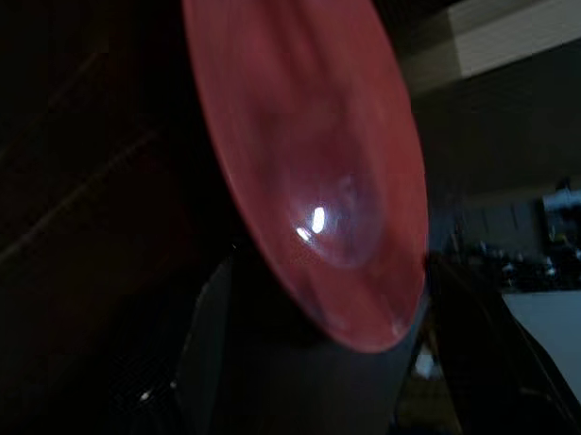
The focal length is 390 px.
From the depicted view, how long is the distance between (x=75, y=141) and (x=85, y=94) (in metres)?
0.01

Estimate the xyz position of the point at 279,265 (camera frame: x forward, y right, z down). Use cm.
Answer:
(9.6, -0.3, 1.2)

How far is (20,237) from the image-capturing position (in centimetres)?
7.2

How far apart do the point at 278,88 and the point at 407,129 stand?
0.410ft

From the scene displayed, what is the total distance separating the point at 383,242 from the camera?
0.659 ft

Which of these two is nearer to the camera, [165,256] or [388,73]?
[165,256]

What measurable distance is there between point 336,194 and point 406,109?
11.1cm

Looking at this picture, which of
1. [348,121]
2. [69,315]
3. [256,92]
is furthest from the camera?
[348,121]

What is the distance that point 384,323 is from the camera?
0.16 metres

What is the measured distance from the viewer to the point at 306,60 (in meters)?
0.18

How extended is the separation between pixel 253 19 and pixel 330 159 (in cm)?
6.8

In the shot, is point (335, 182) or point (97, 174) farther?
point (335, 182)

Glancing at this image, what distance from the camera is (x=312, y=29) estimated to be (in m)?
0.18

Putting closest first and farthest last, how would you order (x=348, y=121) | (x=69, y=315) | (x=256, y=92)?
1. (x=69, y=315)
2. (x=256, y=92)
3. (x=348, y=121)

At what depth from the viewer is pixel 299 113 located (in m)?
0.16

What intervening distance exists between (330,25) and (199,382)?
188 millimetres

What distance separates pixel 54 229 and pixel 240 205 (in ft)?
0.12

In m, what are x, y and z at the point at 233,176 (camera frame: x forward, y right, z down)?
(0.088, -0.013, -0.009)

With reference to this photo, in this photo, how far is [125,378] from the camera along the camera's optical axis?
6.3 centimetres

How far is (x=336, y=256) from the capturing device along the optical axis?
0.536ft

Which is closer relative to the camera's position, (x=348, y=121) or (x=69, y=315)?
(x=69, y=315)

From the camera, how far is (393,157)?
9.21 inches

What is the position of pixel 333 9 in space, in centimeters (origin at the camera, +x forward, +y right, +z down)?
(20.5, 2.3, -11.1)
